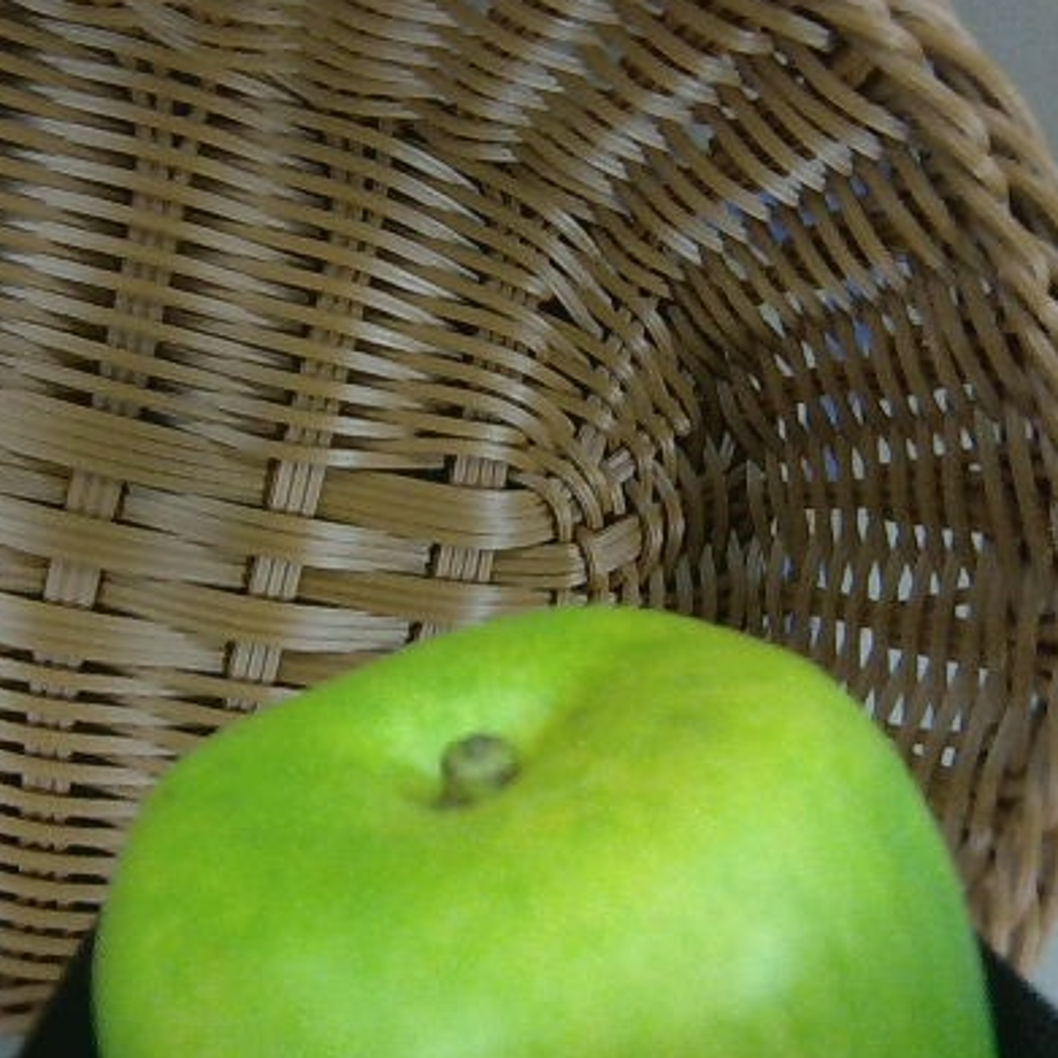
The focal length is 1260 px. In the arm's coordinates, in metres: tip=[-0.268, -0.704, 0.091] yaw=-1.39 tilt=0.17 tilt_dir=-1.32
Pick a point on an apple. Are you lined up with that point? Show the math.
Apple: at (585, 853)
Spot straight below the gripper: (409, 722)
Error right in the picture ≈ -0.002 m
Error up in the picture ≈ 0.024 m, ignoring height (the point only appears below the landing spot because of the viewpoint)
Picture right, in the arm's axes = (cos(yaw), sin(yaw)) = (cos(-1.39), sin(-1.39)) = (0.180, -0.984)
Picture up, in the arm's axes = (-sin(yaw), cos(yaw)) = (0.984, 0.180)
Move = error right × picture right + error up × picture up = -0.002 × (0.180, -0.984) + 0.024 × (0.984, 0.180) = (0.023, 0.006) m
Goal = tip + move = (-0.268, -0.704) + (0.023, 0.006) = (-0.245, -0.698) m
Distance to move = √(0.023² + 0.006²) = 0.024 m
Lined up (within 0.02 m)? 0.024 ≥ 0.02, so no
